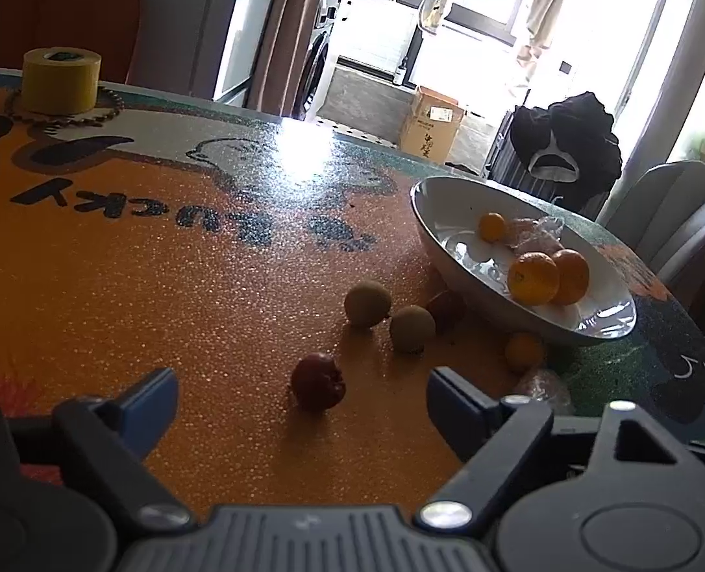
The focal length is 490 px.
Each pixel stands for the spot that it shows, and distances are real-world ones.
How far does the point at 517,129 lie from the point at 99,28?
1.309 metres

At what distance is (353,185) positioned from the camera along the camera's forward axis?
43.0cm

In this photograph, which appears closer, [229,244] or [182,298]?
[182,298]

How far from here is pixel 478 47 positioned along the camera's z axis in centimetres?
264.6

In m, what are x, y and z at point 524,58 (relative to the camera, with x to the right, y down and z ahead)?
(0.892, -1.124, 2.135)

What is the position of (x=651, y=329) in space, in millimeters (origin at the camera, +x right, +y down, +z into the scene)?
(300, 47, 415)

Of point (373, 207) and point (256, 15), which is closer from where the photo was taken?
point (373, 207)

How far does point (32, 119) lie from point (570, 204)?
1.606 metres

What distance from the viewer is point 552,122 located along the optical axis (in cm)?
147.4

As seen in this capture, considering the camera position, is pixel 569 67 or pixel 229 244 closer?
pixel 229 244

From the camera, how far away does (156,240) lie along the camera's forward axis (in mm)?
269

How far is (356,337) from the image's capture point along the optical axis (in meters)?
0.264

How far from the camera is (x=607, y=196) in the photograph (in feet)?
5.235

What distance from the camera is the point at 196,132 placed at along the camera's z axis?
0.413m

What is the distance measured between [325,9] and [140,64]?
1.071m

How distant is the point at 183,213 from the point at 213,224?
22 mm

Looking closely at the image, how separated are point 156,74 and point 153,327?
0.876 metres

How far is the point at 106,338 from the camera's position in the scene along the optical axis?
0.658 ft

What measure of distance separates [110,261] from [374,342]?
0.503ft

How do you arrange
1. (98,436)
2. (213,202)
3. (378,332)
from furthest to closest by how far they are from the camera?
(213,202) > (378,332) > (98,436)

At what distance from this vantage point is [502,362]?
29.1cm

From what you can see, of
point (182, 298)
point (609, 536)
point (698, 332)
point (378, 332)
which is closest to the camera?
point (609, 536)

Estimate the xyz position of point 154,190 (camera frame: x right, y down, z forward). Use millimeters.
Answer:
(-137, -66, 313)
